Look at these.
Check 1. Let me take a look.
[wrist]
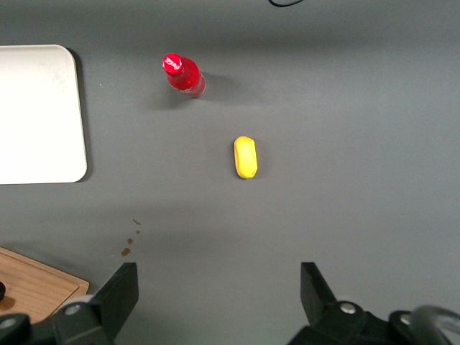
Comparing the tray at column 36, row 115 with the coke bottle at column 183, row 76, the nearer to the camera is the coke bottle.
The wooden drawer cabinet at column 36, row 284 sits 54.5 centimetres from the camera.
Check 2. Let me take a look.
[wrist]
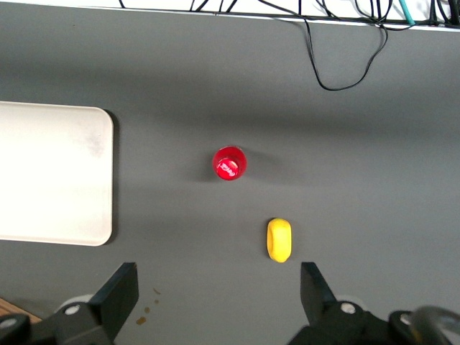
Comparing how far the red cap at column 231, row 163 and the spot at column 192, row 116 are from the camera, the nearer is the red cap at column 231, row 163.
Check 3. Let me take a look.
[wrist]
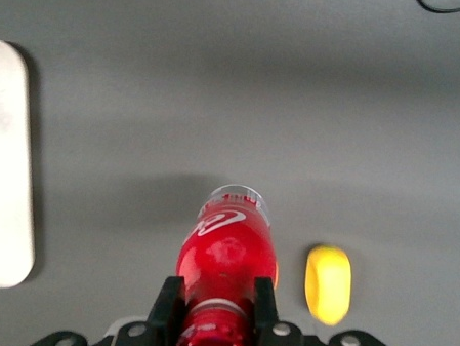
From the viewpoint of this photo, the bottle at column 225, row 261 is 17.1 centimetres away.
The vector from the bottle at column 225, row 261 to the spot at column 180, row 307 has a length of 3.5 centimetres.
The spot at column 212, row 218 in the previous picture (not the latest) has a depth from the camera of 53.9 centimetres.
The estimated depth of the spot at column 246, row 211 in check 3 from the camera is 21.4 centimetres.
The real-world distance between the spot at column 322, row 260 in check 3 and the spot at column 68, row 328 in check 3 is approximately 30.7 centimetres.
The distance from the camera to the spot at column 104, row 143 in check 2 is 52.3 centimetres.
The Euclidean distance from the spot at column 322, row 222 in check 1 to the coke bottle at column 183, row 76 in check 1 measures 40.8 centimetres.
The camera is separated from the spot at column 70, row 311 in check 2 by 9.5 centimetres.
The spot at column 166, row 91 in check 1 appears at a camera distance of 54.5 centimetres.
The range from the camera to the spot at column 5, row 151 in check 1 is 56.1 centimetres.
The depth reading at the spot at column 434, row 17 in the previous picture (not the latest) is 49.5 centimetres.
